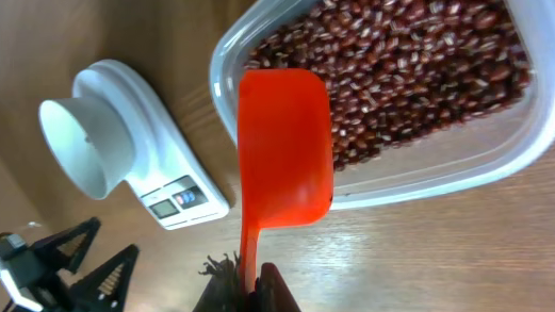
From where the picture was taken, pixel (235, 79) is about 21 centimeters away.
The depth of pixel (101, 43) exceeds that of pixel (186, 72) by 6 centimeters.
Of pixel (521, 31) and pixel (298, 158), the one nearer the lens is pixel (298, 158).
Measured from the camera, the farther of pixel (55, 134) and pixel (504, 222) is pixel (55, 134).
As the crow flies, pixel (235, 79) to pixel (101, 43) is 27 centimeters.
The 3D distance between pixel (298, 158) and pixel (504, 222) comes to 20 centimeters.
